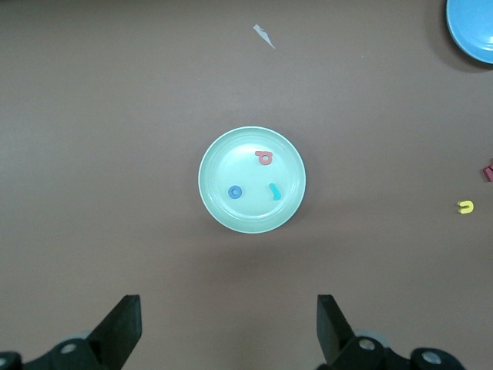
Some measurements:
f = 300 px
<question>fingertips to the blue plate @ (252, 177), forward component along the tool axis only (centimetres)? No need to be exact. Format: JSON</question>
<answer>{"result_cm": 41}</answer>
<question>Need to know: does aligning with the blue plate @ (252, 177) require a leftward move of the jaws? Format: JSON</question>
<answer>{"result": false}</answer>
